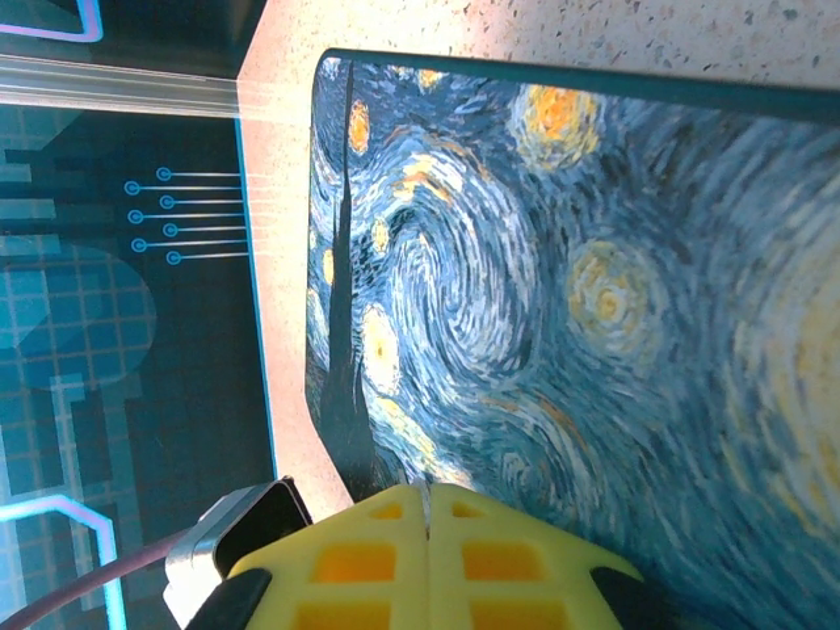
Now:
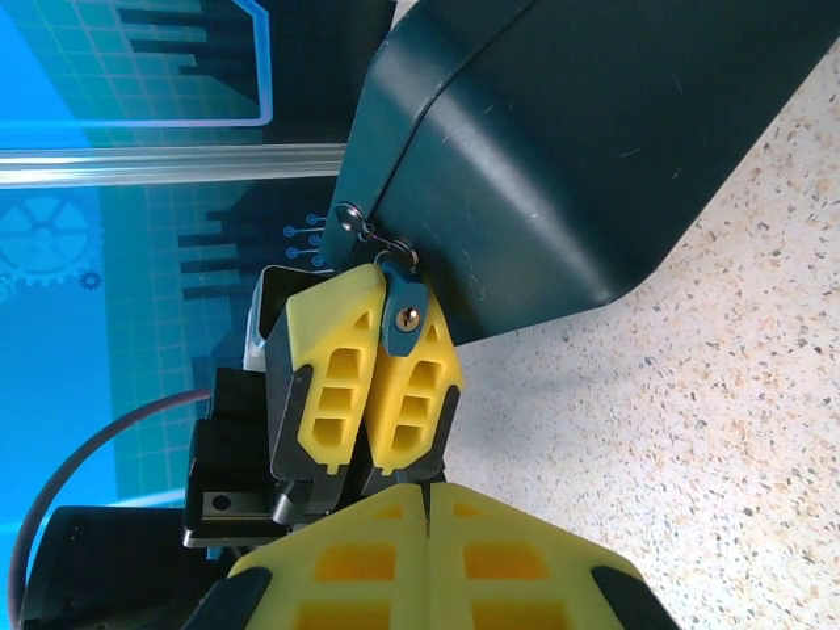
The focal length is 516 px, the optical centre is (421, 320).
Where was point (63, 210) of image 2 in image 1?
out of view
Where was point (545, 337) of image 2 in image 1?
hidden
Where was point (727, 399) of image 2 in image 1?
out of view
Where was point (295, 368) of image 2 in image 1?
out of view
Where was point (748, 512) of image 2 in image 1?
out of view
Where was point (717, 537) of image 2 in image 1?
out of view
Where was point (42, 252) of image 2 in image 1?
out of view
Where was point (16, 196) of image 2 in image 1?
out of view
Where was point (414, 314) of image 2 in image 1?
out of view
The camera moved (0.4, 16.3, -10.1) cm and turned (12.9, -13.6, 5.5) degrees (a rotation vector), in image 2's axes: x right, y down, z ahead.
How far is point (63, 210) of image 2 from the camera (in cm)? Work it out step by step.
Same point in image 1: out of view, so can't triangulate
Estimated depth ≈ 76.7 cm
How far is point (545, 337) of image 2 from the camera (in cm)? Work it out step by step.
Same point in image 1: hidden, so can't triangulate
Estimated depth ≈ 33.8 cm
